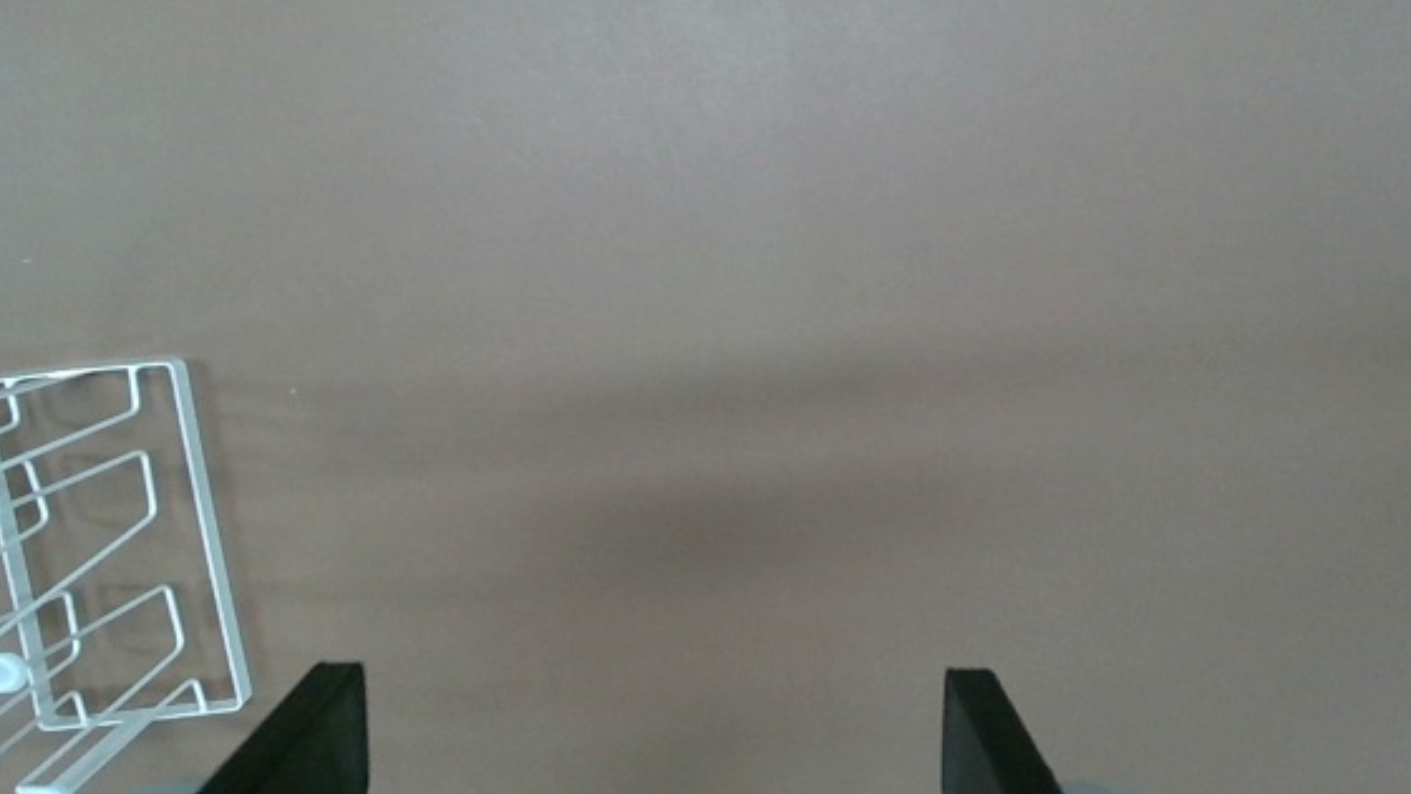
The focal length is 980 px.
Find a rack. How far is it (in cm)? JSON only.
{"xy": [97, 548], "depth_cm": 60.5}
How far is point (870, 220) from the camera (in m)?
0.562
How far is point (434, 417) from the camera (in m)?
0.587
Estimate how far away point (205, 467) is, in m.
0.595
